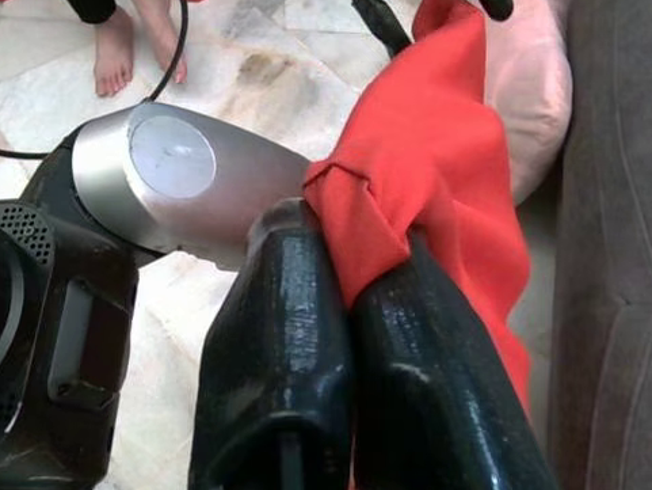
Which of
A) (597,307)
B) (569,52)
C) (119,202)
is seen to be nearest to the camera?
(119,202)

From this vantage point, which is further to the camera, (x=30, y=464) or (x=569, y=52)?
(x=569, y=52)

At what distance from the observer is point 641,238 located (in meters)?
0.55

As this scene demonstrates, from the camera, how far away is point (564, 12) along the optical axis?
2.531 ft

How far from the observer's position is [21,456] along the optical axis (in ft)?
0.71

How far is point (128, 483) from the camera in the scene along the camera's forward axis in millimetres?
831

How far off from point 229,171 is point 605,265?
1.447 ft

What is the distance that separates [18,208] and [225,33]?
101.8cm

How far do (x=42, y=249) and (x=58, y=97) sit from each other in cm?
111.9

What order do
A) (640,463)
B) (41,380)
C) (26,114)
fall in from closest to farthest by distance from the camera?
1. (41,380)
2. (640,463)
3. (26,114)

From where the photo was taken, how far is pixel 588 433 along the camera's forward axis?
0.53 meters

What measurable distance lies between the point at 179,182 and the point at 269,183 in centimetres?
6.3

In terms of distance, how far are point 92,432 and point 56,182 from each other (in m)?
0.14

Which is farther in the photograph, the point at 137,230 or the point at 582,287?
the point at 582,287

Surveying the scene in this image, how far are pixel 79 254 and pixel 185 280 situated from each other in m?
0.72

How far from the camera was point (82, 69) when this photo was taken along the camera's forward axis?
1210mm

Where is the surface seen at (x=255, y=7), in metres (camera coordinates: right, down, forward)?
(-0.155, -0.515, 1.174)

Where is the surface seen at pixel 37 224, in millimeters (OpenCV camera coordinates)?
(-131, -9, 239)

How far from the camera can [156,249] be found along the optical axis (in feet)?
1.04

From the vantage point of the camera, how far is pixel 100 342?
0.25m

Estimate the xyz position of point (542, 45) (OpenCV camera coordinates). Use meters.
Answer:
(0.290, -0.268, 0.748)

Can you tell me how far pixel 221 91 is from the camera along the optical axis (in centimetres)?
111.7
